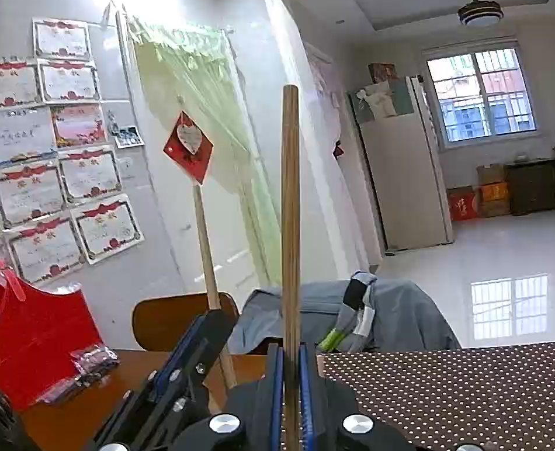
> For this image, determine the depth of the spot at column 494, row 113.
Approximately 12.1 feet
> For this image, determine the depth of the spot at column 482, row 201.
Approximately 12.5 feet
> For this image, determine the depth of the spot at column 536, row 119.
Approximately 11.2 feet
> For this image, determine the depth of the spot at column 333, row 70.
Approximately 10.3 feet
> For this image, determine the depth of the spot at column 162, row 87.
Approximately 5.4 feet
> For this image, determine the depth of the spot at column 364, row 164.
Approximately 11.3 feet
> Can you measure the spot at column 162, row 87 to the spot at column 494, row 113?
Approximately 12.7 feet
